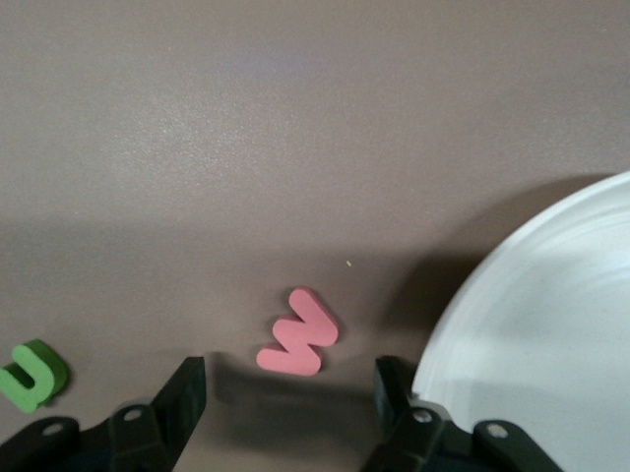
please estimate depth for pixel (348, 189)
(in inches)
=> It's roughly 6.2 in from the lens.
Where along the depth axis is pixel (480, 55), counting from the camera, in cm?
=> Estimated at 15.1 cm.
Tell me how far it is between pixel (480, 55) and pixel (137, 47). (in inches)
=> Straight line: 5.6 in.
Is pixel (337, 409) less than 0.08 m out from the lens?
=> no
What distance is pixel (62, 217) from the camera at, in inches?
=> It's 6.6 in away.
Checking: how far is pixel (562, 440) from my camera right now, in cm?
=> About 15.0 cm.
